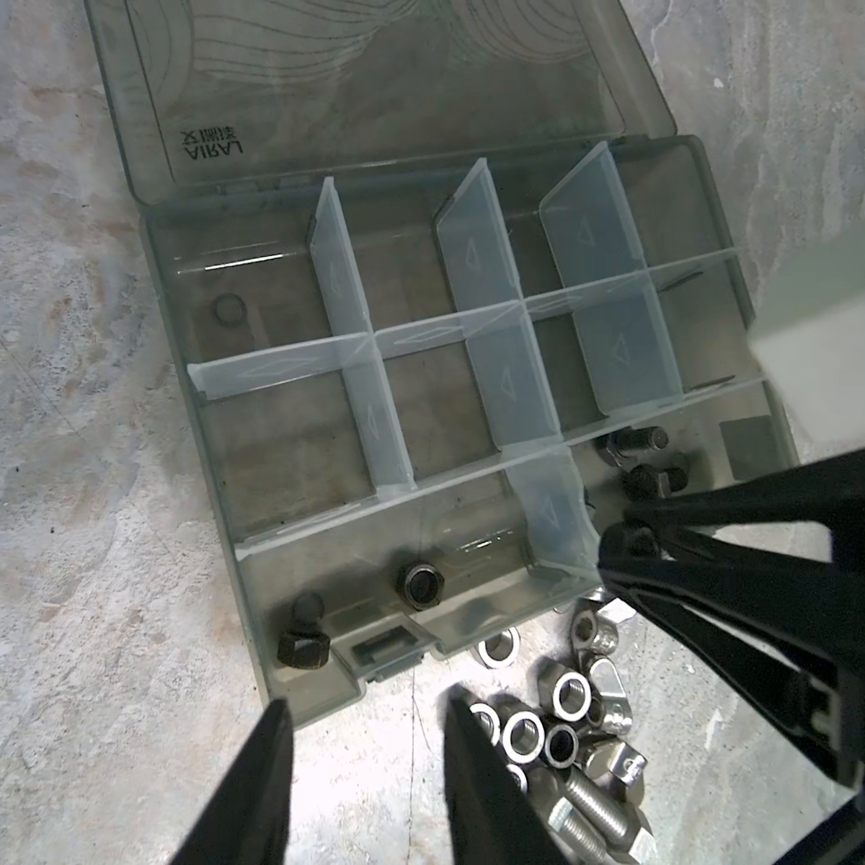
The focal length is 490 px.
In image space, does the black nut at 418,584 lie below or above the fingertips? In the image, the black nut at 418,584 is above the fingertips.
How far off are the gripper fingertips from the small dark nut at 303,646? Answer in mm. approx 122 millimeters
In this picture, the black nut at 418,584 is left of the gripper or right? That's right.
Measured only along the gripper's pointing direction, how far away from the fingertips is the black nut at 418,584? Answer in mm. About 124 millimeters.
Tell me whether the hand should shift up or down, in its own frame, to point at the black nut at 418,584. The gripper should go down.
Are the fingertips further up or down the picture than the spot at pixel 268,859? The fingertips are further up in the picture.
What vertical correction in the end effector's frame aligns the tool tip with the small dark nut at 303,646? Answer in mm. You'd move 79 millimeters down.
